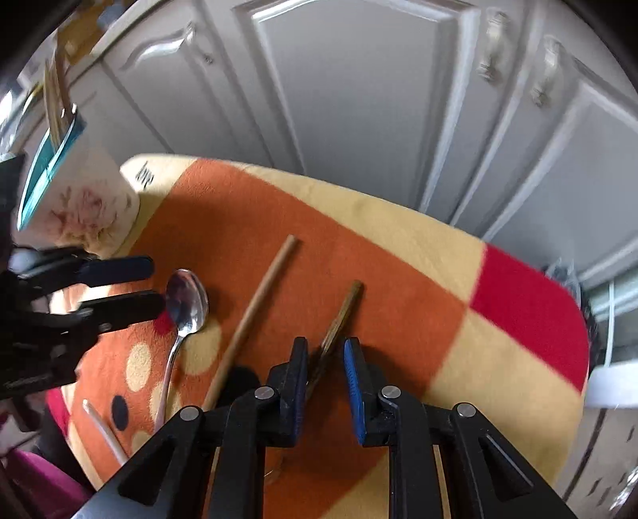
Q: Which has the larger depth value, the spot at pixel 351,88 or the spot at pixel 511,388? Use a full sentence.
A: Looking at the spot at pixel 351,88 and the spot at pixel 511,388, the one further back is the spot at pixel 351,88.
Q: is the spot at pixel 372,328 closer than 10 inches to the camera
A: Yes.
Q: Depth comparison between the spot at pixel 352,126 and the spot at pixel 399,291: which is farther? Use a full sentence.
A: Comparing how far the spot at pixel 352,126 and the spot at pixel 399,291 are from the camera, the farther is the spot at pixel 352,126.
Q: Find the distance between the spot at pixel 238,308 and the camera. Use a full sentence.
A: Along the camera's viewing axis, the spot at pixel 238,308 is 5.7 inches out.
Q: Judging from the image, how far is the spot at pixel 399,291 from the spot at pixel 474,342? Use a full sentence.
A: The spot at pixel 399,291 and the spot at pixel 474,342 sit about 2.1 inches from each other.
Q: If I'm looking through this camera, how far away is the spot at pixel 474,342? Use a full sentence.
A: The distance between the camera and the spot at pixel 474,342 comes out to 4.6 inches.
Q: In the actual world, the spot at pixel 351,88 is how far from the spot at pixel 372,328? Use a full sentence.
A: In the real scene, the spot at pixel 351,88 and the spot at pixel 372,328 are separated by 13.9 inches, point to point.
